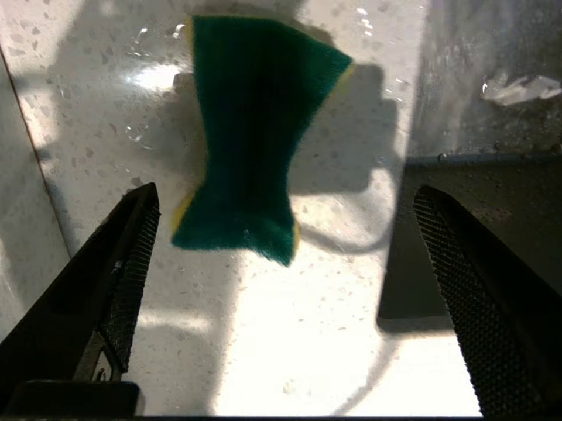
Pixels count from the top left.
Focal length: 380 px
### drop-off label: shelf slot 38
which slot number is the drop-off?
slot 38

### Could you estimate how far the point at (189,378) is from the camera? Roughly is fine. Reply in plain English.
Roughly 9 in.

### What's the camera-distance offset of the point at (308,135) beyond the point at (523,362)? Roughly is fine. Reply in plain English.
3 in.

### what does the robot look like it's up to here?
It looks like it's about to pick up a sponge from the speckled counter.

### Distance of the green-and-yellow sponge near (255,134) from the lens? Roughly is fine. Reply in plain English.
Somewhere near 6 in.

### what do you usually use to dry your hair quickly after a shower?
a hair dryer

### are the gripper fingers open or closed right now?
They're open, with a wide gap between them.

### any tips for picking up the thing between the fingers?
Grip it across its narrow middle and squeeze gently, since it's soft.

